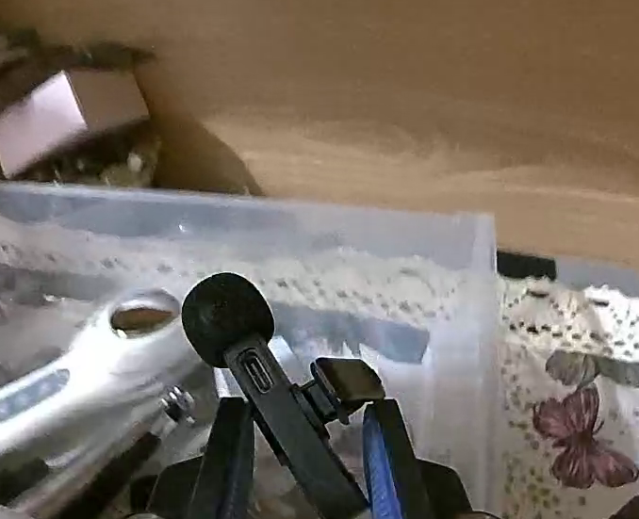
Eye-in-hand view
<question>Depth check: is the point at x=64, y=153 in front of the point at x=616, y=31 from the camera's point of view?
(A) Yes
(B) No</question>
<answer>(B) No</answer>
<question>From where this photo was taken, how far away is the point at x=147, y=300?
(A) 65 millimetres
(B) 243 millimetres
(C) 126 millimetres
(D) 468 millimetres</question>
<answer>(B) 243 millimetres</answer>
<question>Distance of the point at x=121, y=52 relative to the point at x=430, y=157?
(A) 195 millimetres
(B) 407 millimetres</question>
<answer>(A) 195 millimetres</answer>
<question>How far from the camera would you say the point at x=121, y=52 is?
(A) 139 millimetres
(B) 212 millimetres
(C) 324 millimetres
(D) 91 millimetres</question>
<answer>(C) 324 millimetres</answer>
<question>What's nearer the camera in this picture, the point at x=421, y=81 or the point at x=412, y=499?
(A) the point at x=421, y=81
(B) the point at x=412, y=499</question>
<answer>(B) the point at x=412, y=499</answer>
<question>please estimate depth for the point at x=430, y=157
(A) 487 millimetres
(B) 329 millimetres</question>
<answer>(B) 329 millimetres</answer>
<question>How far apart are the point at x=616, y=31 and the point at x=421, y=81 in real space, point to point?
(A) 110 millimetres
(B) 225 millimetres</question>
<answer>(A) 110 millimetres</answer>
